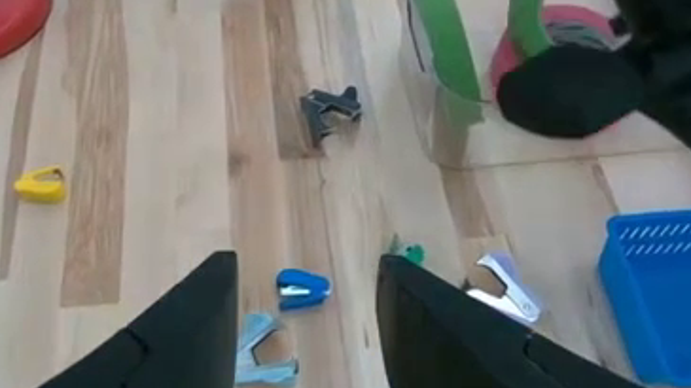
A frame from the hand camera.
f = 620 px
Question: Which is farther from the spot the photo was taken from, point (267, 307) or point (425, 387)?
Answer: point (267, 307)

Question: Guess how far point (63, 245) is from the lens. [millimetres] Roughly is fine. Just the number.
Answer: 468

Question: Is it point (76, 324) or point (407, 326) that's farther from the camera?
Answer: point (76, 324)

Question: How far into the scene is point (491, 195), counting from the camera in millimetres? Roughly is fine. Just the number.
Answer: 521

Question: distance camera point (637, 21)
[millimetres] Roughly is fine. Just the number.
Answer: 321

